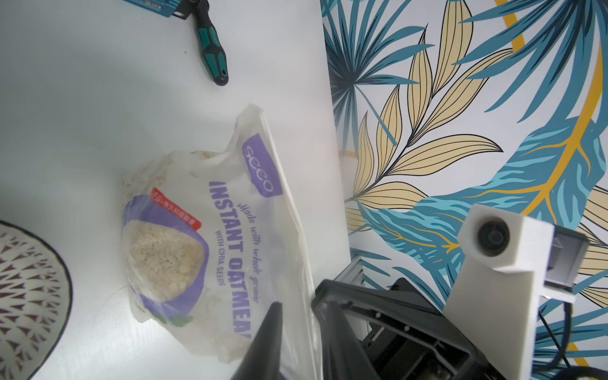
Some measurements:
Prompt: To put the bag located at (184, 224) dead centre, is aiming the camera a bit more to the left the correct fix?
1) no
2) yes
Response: 2

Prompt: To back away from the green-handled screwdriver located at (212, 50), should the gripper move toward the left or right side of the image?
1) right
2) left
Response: 1

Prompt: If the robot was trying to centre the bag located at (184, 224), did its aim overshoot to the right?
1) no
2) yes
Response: 2

